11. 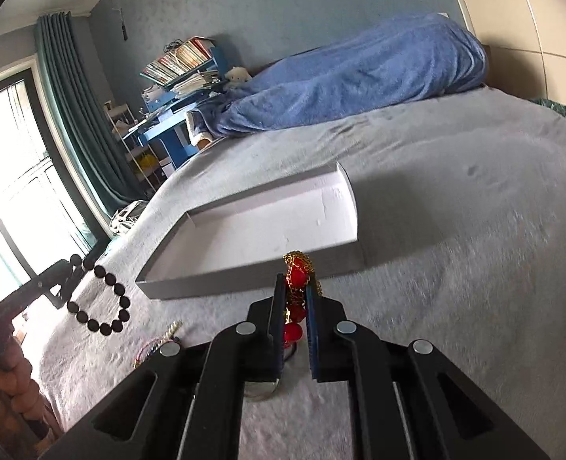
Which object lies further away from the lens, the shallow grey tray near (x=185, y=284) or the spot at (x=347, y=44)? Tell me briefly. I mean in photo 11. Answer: the spot at (x=347, y=44)
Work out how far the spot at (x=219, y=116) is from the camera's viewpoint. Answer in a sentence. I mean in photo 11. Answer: It's 105.6 cm away.
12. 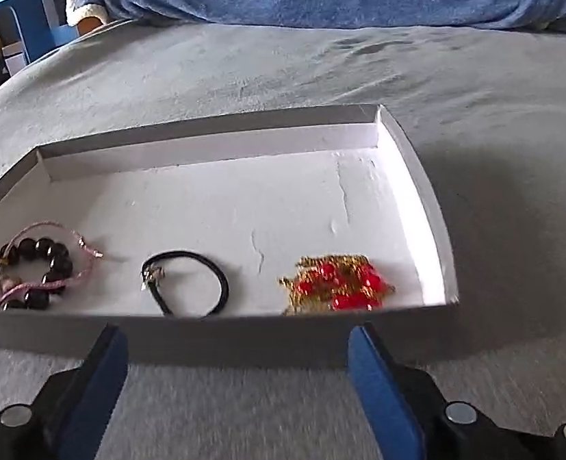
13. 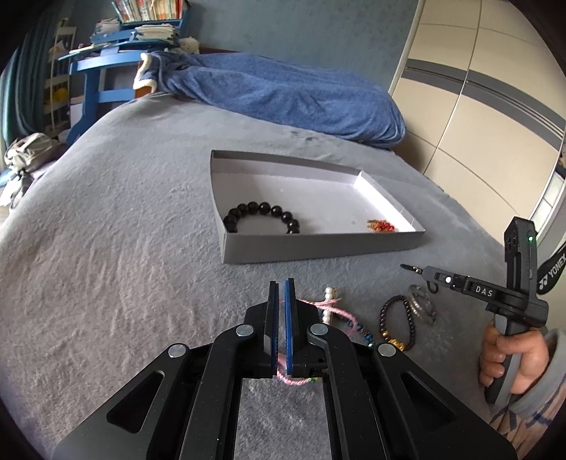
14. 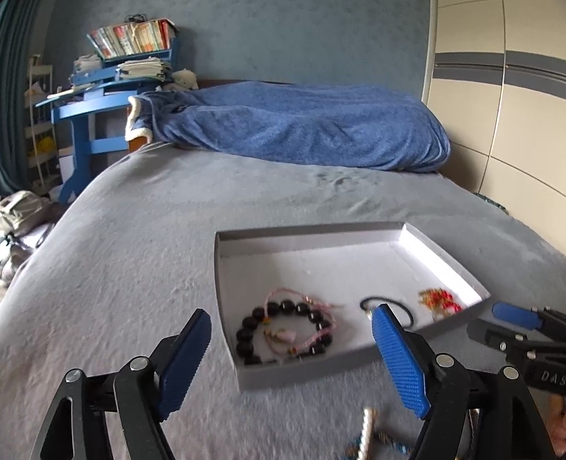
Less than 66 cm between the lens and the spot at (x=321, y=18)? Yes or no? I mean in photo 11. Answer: no
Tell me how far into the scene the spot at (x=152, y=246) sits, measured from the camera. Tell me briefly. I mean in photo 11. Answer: Close to 46.0 cm.
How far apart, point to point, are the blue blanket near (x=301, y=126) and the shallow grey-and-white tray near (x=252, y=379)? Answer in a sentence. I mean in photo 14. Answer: My estimate is 94.1 cm.
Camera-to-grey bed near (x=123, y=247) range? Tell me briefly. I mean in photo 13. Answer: Roughly 16.3 cm from the viewpoint.
